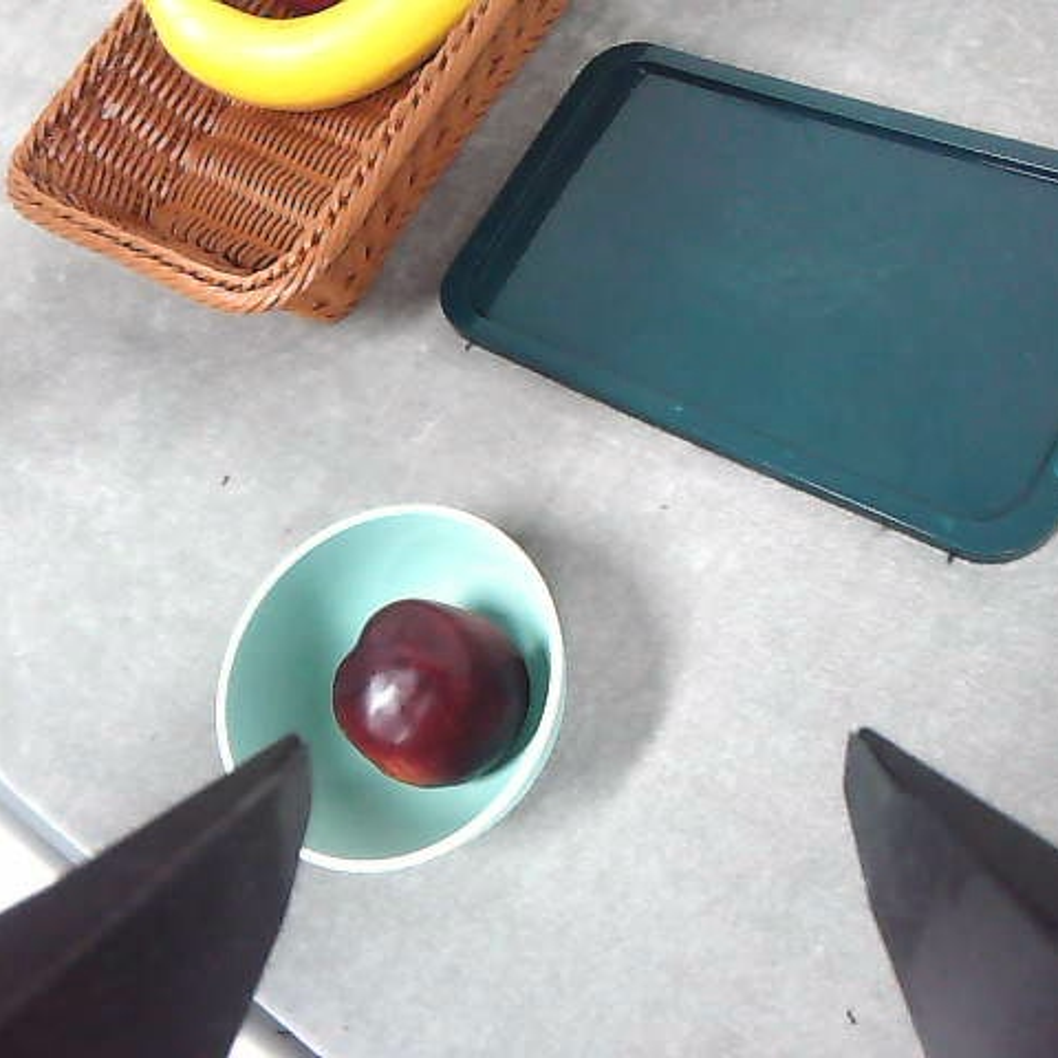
Input: Any idea which is longer in real life, the dark teal tray at (827, 287) or the plum?
A. the plum
B. the dark teal tray
Output: B
Input: which direction does the dark teal tray at (827, 287) have to move sideways to be centered in the pic?
A. left
B. right
Output: A
Input: In this wrist photo, which way must the bowl at (274, 660) be shifted sideways to sit at the horizontal centre?
A. right
B. left
Output: A
